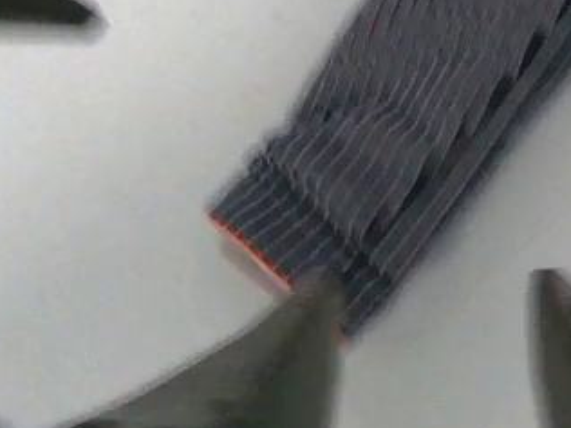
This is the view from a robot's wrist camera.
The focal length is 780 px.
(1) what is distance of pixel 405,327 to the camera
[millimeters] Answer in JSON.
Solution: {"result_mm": 315}
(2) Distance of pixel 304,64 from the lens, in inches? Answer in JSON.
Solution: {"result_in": 13.7}
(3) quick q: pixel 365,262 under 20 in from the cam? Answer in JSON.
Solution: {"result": true}
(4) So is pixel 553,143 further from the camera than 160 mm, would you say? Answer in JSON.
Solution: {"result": true}
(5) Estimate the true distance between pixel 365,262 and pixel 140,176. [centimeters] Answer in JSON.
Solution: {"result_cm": 12.5}
